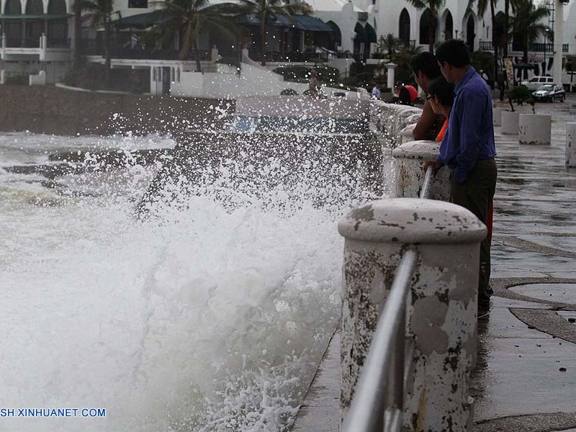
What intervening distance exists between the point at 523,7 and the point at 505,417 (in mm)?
80982

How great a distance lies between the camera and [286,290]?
671 cm

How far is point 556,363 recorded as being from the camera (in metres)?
4.28

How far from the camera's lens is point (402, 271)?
7.50ft

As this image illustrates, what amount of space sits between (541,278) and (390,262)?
405 cm

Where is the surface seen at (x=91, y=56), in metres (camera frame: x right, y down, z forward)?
(-15.60, -12.64, 74.96)

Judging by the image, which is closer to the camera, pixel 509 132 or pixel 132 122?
pixel 509 132

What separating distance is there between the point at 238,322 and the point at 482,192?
1992 mm

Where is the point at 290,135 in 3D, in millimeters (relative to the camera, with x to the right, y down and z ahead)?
(55, -1768, 20673)

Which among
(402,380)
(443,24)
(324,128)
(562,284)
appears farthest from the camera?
(443,24)

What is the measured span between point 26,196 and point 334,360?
2046 centimetres

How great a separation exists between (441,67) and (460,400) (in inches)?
98.7

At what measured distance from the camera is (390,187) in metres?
8.06

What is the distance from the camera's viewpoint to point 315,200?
1207 centimetres

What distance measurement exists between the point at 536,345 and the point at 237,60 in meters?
59.7

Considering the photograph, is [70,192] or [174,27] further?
[174,27]

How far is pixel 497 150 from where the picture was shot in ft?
60.6

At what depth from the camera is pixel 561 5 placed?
69451 mm

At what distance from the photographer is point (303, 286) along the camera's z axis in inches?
269

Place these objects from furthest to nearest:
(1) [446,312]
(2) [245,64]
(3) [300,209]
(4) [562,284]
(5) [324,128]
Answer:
(2) [245,64], (5) [324,128], (3) [300,209], (4) [562,284], (1) [446,312]

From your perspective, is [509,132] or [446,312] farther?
[509,132]

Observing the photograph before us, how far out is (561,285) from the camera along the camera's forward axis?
20.1ft

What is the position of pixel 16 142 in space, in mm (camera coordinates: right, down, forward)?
(-16401, -4465, 57202)
